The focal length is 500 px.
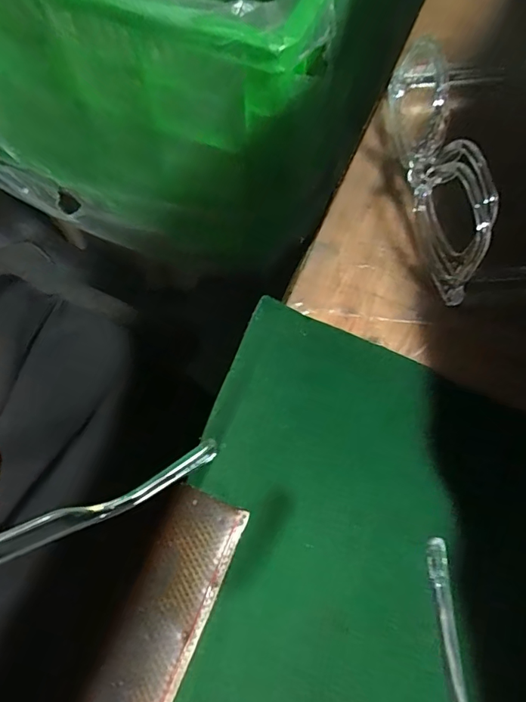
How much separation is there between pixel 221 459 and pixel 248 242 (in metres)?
0.473

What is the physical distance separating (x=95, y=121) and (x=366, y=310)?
0.500m

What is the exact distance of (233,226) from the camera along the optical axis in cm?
66.3

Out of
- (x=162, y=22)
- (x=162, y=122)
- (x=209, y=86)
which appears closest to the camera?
(x=162, y=22)

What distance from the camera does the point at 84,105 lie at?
0.601 m

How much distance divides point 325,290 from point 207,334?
0.532 metres

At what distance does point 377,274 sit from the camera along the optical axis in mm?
286

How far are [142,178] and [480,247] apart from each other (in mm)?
515

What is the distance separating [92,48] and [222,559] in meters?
0.516

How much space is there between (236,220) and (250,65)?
219mm

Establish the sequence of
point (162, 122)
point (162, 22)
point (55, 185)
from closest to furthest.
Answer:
point (162, 22)
point (162, 122)
point (55, 185)

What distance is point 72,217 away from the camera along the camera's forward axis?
72.9cm

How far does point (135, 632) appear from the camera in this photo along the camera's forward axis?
0.213 meters

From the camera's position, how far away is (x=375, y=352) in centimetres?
26.7

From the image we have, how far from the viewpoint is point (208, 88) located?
49.7 centimetres

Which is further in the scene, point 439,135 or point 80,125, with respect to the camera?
point 80,125

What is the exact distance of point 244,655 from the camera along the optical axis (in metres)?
0.215

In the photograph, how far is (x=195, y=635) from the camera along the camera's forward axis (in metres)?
0.213

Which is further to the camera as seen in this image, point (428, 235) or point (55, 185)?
point (55, 185)

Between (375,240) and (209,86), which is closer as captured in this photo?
(375,240)

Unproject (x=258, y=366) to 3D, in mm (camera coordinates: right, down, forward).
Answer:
(-2, 8, 257)

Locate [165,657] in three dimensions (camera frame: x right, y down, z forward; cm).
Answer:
(-4.1, 13.0, 20.8)

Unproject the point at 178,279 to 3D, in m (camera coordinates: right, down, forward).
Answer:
(-0.131, -0.111, 0.777)
